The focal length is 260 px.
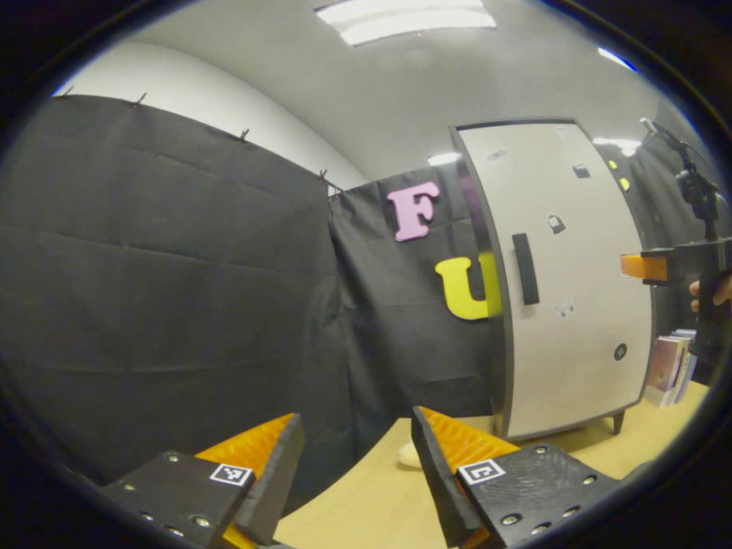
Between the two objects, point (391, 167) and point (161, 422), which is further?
point (391, 167)

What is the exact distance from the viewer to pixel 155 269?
54.3cm

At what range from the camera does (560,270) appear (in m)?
0.41

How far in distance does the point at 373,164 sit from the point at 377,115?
3.484 feet

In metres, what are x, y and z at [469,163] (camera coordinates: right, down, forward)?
(0.252, -0.302, 0.529)

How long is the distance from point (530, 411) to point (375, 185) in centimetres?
153.5

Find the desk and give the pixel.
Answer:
[368,492]

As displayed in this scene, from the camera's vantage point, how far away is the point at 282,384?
32.95 inches

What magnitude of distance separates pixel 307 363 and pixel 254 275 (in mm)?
459

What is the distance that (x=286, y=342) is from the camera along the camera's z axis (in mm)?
930

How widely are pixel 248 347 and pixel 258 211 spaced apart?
2.076 ft

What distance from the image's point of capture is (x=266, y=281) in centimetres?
94.2

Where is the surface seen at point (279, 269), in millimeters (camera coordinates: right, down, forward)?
(-360, -25, 1028)

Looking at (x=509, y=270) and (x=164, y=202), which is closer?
(x=509, y=270)

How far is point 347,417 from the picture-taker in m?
1.06

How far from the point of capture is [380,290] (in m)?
1.23

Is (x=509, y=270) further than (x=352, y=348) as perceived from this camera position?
No

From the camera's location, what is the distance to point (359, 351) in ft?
3.80
